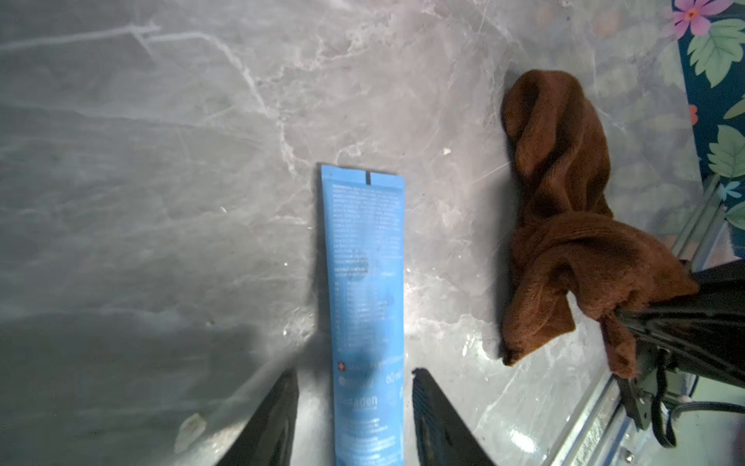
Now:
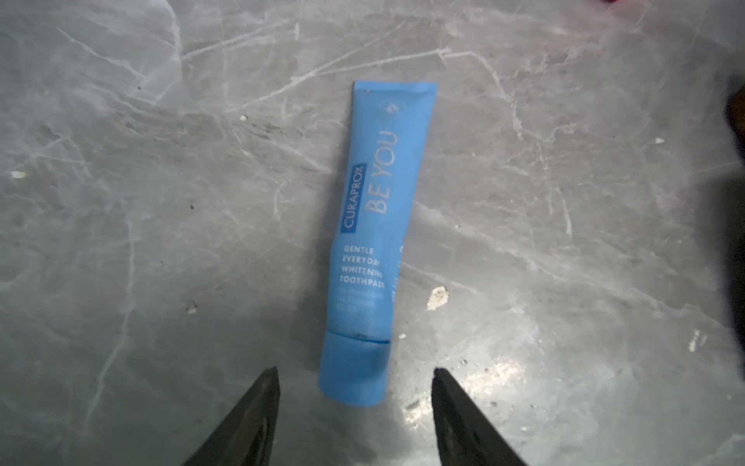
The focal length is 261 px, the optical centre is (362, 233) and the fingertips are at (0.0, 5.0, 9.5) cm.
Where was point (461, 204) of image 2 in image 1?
[211, 290]
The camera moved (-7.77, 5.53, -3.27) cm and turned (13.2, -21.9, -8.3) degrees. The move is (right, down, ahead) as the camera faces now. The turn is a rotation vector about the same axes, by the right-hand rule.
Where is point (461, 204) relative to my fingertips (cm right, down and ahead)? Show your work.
In image 1: (211, 290)
Lens distortion: small
Corrected for the turn = (211, 290) rotated by (-13.2, 21.9, 8.3) degrees = (309, 330)
Disparity in x = 309 − 461 = -152 px
Pixels from centre = 309 − 362 = -53 px
Depth = (focal length × move right − pixels from centre × move ahead) / disparity = (261 × (-7.77) − (-53) × (-3.27)) / (-152) = (-2027.97 − 173.31) / (-152) = -2201.28 / (-152) = 14.5 cm
Right of the camera = (x − centre x) × depth / focal length = (461 − 362) × 14.5 / 261 = 5.5 cm
Down from the camera = (y − centre y) × depth / focal length = (204 − 233) × 14.5 / 261 = -1.6 cm
Offset = (right, down, depth) − fingertips = (5.5, -1.6, 14.5) − (0.0, 5.0, 9.5) = (5.5, -6.6, 5.0) cm
If I closed now, would that point be between the fingertips? no
